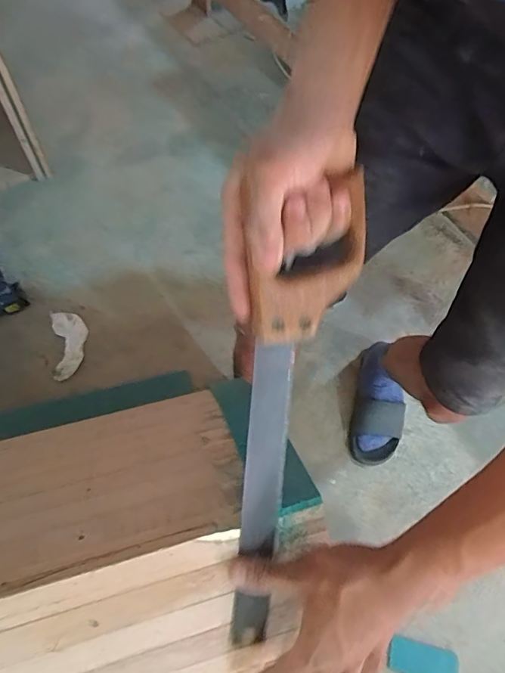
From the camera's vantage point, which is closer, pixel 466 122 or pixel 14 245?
pixel 466 122

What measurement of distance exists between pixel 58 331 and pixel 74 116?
72.0 centimetres

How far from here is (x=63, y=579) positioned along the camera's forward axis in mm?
343

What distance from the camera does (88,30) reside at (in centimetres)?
156.3

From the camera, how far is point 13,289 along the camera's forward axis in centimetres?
107.0

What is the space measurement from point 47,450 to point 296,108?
18.47 inches

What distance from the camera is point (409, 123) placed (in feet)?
1.384

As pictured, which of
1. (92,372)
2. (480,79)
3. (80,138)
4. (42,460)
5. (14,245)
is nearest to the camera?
(480,79)

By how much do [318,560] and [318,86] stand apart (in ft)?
1.089

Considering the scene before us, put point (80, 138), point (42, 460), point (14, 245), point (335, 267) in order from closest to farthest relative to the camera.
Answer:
1. point (335, 267)
2. point (42, 460)
3. point (14, 245)
4. point (80, 138)

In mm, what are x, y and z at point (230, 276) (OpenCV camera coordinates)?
(-16, -44, 336)

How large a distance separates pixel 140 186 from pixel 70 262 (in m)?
0.315

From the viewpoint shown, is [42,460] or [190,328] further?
[190,328]

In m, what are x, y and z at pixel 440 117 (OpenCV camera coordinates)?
(0.168, -0.196, 0.412)

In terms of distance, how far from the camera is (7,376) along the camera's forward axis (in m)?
1.026

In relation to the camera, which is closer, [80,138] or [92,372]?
[92,372]

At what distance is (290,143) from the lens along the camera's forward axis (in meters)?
0.289

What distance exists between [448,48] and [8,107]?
101.0 cm

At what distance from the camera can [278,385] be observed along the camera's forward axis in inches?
13.84

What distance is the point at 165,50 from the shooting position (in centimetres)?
151.9

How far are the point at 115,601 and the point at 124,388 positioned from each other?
2.299 feet

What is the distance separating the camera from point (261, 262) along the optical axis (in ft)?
1.024

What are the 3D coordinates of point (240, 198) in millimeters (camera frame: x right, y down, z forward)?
(-9, -98, 326)
